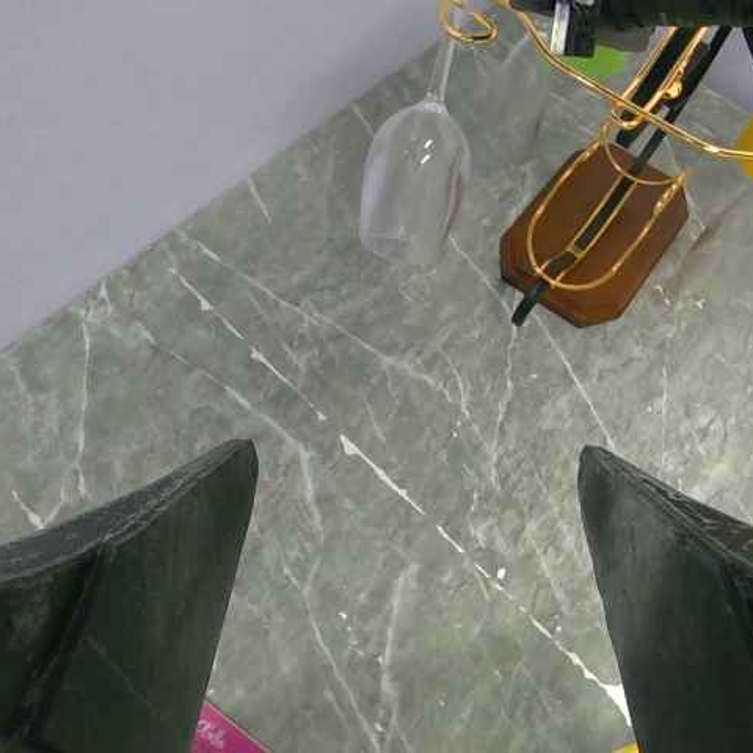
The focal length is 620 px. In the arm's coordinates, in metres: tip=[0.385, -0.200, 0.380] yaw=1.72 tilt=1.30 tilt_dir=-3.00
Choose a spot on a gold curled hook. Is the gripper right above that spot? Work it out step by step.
Gold curled hook: at (488, 35)
Where the gripper would land: (409, 597)
Gap right in the image ≈ 0.036 m
Gap up in the image ≈ 0.283 m
Image right, in the arm's axes = (cos(yaw), sin(yaw)) = (cos(1.72), sin(1.72)) = (-0.149, 0.989)
Image up, in the arm's axes = (-sin(yaw), cos(yaw)) = (-0.989, -0.149)
Move = gap right · image right + gap up · image up = 0.036 · (-0.149, 0.989) + 0.283 · (-0.989, -0.149) = (-0.285, -0.007) m
Target = tip + move = (0.385, -0.200) + (-0.285, -0.007) = (0.100, -0.207) m
Distance to move = √((-0.285)² + (-0.007)²) = 0.285 m
Lined up (within 0.02 m)? 0.285 ≥ 0.02, so no
